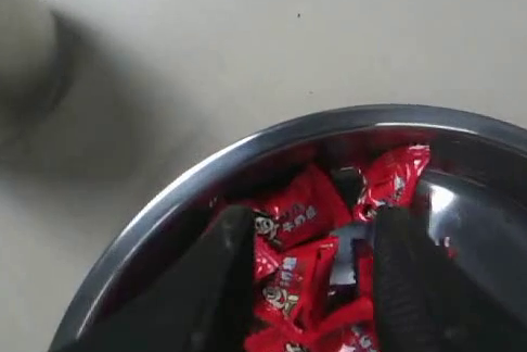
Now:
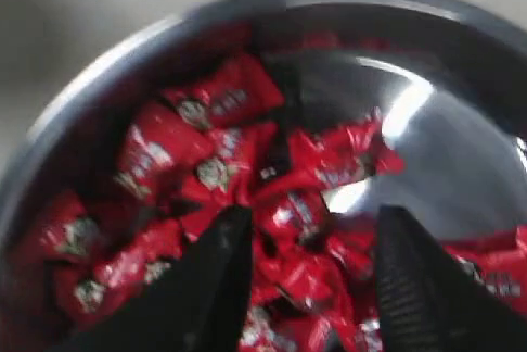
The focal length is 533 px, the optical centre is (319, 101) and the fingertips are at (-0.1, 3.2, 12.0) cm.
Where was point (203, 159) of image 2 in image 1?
[270, 277]
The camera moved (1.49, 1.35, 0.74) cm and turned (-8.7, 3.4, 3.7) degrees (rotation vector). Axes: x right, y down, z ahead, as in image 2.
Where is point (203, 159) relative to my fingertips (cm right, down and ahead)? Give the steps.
In image 1: (270, 277)
Lens distortion: small
Corrected for the turn = (270, 277) rotated by (8.7, -3.4, -3.7) degrees = (249, 195)
Parallax in x = 249 - 203 = 46 px
Pixels from centre = 249 - 319 = -70 px
Depth = (focal length * move right - pixels from centre * move ahead) / parallax = (533 * 1.49 - (-70) * 0.74) / 46 = (794.17 - (-51.8)) / 46 = 845.97 / 46 = 18.4 cm
Right of the camera = (x - centre x) * depth / focal length = (203 - 319) * 18.4 / 533 = -4.0 cm
Down from the camera = (y - centre y) * depth / focal length = (159 - 101) * 18.4 / 533 = 2.0 cm
From the fingertips = (right, down, depth) - fingertips = (-4.0, 2.0, 18.4) - (-0.1, 3.2, 12.0) = (-3.9, -1.2, 6.4) cm
Is that point where the fingertips would close? no
